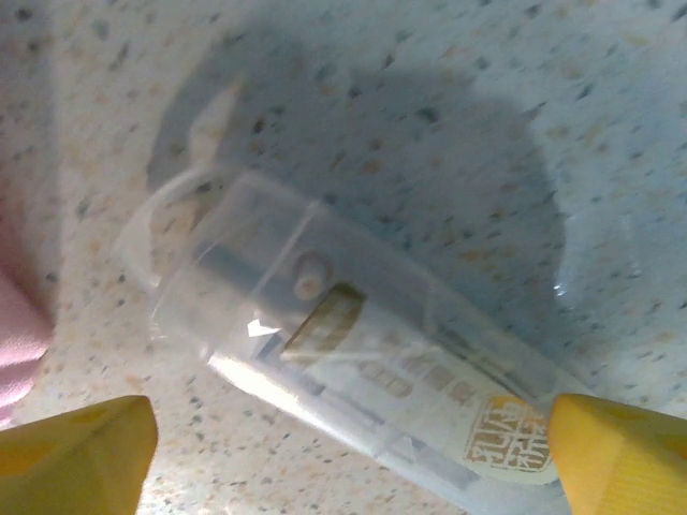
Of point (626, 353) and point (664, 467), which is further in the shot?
point (626, 353)

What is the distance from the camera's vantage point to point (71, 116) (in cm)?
8.6

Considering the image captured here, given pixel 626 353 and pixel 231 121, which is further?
pixel 626 353

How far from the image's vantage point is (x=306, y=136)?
0.285 feet

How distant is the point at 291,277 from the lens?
8.7 centimetres

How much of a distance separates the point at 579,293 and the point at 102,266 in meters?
0.114

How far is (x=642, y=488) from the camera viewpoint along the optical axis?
66 mm

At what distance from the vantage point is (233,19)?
79 millimetres

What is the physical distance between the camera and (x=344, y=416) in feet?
0.322

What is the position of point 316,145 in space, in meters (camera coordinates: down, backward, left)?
(-0.024, -0.088, 0.006)

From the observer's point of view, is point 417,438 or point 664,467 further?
point 417,438

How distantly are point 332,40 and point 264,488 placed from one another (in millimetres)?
125

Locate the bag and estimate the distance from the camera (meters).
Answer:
(16, 333), 0.105 meters

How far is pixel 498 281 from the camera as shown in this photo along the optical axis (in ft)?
0.325

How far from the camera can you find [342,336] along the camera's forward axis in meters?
0.088

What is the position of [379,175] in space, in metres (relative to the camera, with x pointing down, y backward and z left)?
(-0.018, -0.090, -0.007)

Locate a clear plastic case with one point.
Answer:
(354,354)

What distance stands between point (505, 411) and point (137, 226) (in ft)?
0.308
